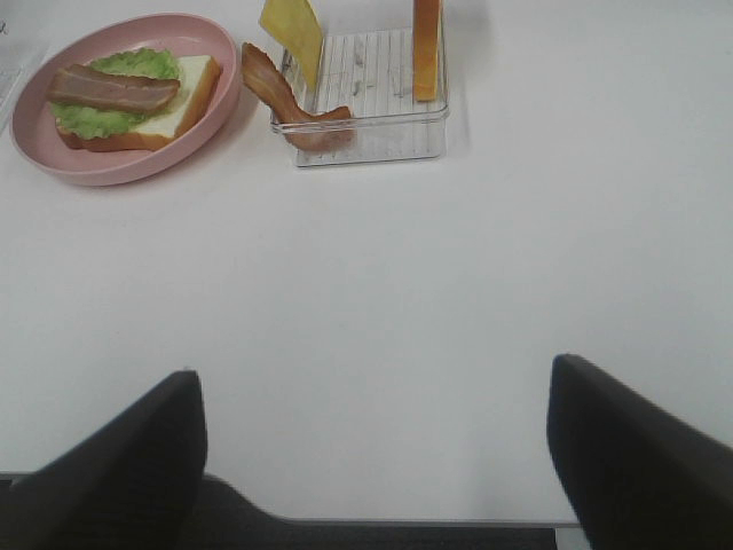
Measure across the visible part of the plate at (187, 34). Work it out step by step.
Actual size: about 20.0 cm
Edges: (23, 153), (235, 47)
Size in the image = sqrt((235 - 23)^2 + (153 - 47)^2) = 237 px
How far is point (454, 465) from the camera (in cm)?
31.5
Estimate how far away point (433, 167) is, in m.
0.442
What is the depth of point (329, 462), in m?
0.326
